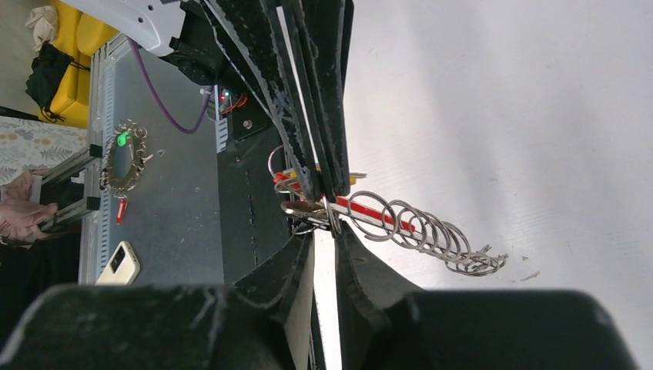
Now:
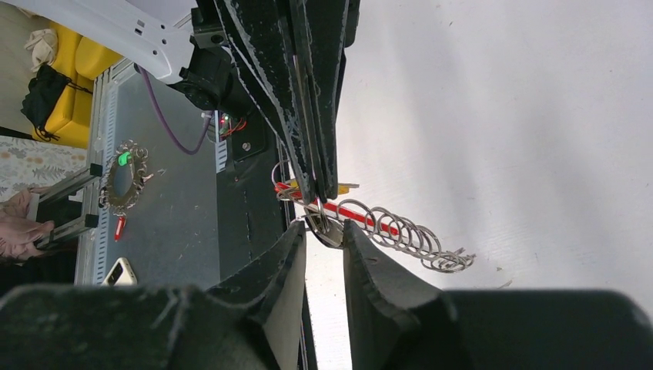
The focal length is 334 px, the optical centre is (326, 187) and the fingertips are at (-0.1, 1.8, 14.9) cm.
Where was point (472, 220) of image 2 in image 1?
[494, 204]
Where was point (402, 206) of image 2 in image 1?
[415, 188]
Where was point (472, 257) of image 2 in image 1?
[504, 257]
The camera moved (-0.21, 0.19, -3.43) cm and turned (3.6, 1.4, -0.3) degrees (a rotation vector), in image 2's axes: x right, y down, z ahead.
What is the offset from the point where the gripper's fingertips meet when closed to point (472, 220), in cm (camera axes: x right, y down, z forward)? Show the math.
Same point in image 1: (494, 204)
Lens distortion: small
Without the rotation = (494, 204) rotated by (-3.6, -1.4, 0.3) degrees = (485, 226)
Disparity in x = 485 - 472 = 13 px
Pixels from centre = 485 - 326 = 159 px
Depth = (focal length * move right - pixels from centre * move ahead) / disparity = (334 * (-0.21) - 159 * (-3.43)) / 13 = (-70.14 - (-545.37)) / 13 = 475.23 / 13 = 36.6 cm
Right of the camera = (x - centre x) * depth / focal length = (472 - 326) * 36.6 / 334 = 16.0 cm
Down from the camera = (y - centre y) * depth / focal length = (220 - 187) * 36.6 / 334 = 3.6 cm
Offset = (right, down, depth) - fingertips = (16.0, 3.6, 36.6) - (-0.1, 1.8, 14.9) = (16.1, 1.8, 21.7) cm
Between the fingers? no
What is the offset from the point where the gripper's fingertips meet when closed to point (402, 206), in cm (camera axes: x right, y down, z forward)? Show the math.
Same point in image 1: (415, 188)
Lens distortion: small
Without the rotation = (415, 188) rotated by (-3.6, -1.4, 0.3) degrees = (406, 209)
Disparity in x = 406 - 402 = 4 px, too small to triangulate
Depth by eye: about 40.1 cm
Right of the camera = (x - centre x) * depth / focal length = (402 - 326) * 40.1 / 334 = 9.1 cm
Down from the camera = (y - centre y) * depth / focal length = (206 - 187) * 40.1 / 334 = 2.3 cm
Offset = (right, down, depth) - fingertips = (9.1, 2.3, 40.1) - (-0.1, 1.8, 14.9) = (9.2, 0.5, 25.2) cm
Between the fingers? no
